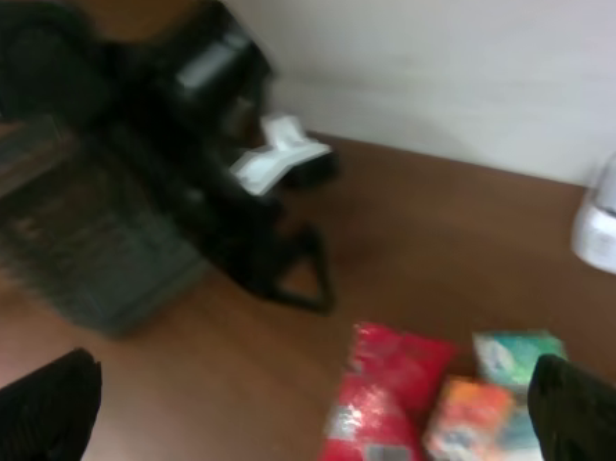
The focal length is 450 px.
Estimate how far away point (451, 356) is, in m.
0.486
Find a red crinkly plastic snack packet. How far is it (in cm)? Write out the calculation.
Pixel: (397, 362)
Opposite edges: (341, 389), (428, 413)
Size in the image = sqrt((428 - 341)^2 + (413 - 389)^2) = 90 px
Real size ≈ 8.7 cm
Distance from the camera = focal length * real size / size in the image = 450 * 8.7 / 90 = 43.5 cm
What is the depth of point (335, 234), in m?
0.713
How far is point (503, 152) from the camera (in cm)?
70.8
